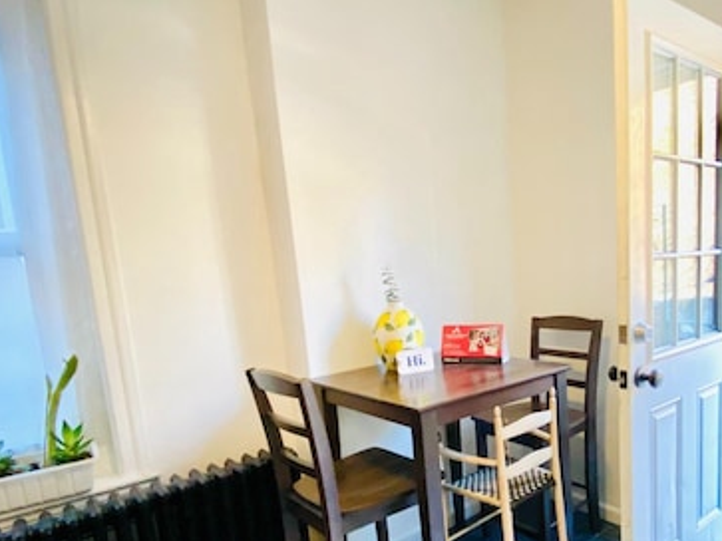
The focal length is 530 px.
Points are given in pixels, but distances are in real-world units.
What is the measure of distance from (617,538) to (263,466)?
163 cm

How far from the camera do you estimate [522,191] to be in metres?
2.75

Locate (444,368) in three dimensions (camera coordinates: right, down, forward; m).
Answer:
(0.35, 0.41, 2.06)

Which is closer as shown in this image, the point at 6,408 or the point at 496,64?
the point at 6,408

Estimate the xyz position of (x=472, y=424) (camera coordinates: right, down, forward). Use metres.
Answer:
(0.59, 0.80, 2.57)

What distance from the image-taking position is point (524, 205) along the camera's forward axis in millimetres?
2737

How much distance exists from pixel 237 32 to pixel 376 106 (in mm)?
581

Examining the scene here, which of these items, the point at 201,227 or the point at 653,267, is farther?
the point at 201,227

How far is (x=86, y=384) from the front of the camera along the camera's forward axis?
203 cm

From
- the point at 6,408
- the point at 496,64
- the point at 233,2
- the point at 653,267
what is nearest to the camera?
the point at 653,267

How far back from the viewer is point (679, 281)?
5.46 ft

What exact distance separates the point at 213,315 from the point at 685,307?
1.78 metres

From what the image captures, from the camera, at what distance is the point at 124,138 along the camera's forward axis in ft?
6.82

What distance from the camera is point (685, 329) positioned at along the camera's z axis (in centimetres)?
168

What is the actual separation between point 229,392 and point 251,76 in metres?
1.25

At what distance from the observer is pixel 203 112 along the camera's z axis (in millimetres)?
2230

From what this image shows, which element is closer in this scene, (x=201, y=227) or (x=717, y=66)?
(x=717, y=66)

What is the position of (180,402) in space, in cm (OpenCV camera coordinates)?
(-66, 52, 211)

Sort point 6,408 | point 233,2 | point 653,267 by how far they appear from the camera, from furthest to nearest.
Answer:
point 233,2 → point 6,408 → point 653,267

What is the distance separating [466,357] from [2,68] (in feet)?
5.96

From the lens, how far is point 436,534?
1539mm

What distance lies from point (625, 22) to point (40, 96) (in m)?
1.85

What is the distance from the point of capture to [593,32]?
7.62ft
